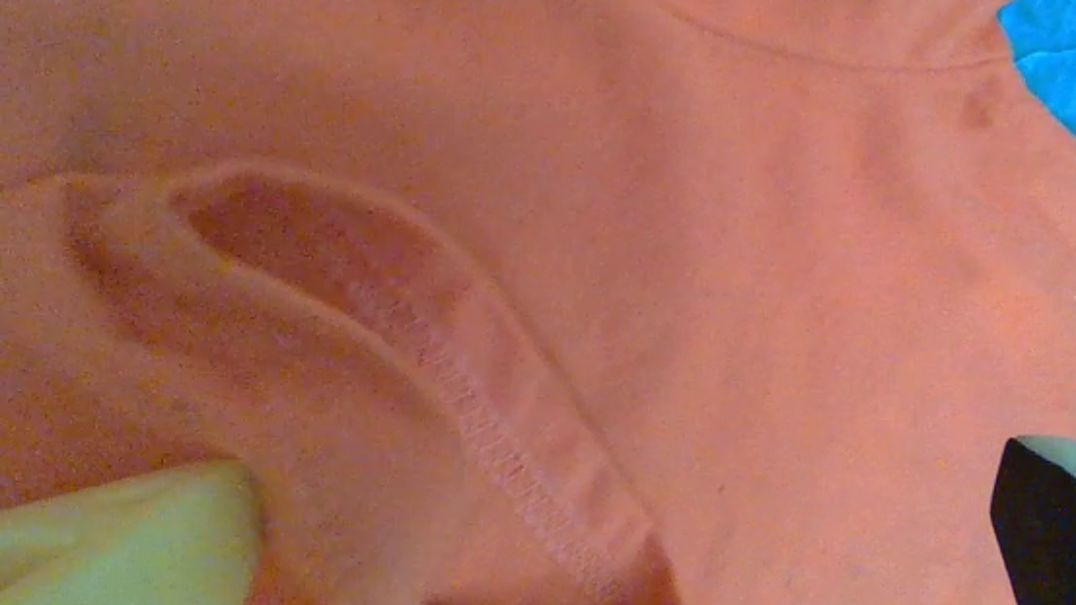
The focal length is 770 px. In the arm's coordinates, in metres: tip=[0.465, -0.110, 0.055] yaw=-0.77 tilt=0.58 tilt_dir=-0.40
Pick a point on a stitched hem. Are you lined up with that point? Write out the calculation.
Stitched hem: pixel (467, 407)
Spot straight below the gripper: (499, 355)
Offset right in the image: about -0.005 m
Offset up in the image: about -0.008 m
Image right, in the arm's axes = (cos(yaw), sin(yaw)) = (cos(-0.77), sin(-0.77)) = (0.718, -0.696)
Image up, in the arm's axes = (-sin(yaw), cos(yaw)) = (0.696, 0.718)
Move = offset right * image right + offset up * image up = -0.005 * (0.718, -0.696) + (-0.008) * (0.696, 0.718) = (-0.009, -0.002) m
Goal = tip + move = (0.465, -0.110) + (-0.009, -0.002) = (0.456, -0.112) m
Length of the move = sqrt((-0.009)^2 + (-0.002)^2) = 0.009 m
Lined up (within 0.02 m)? 0.009 < 0.02, so yes
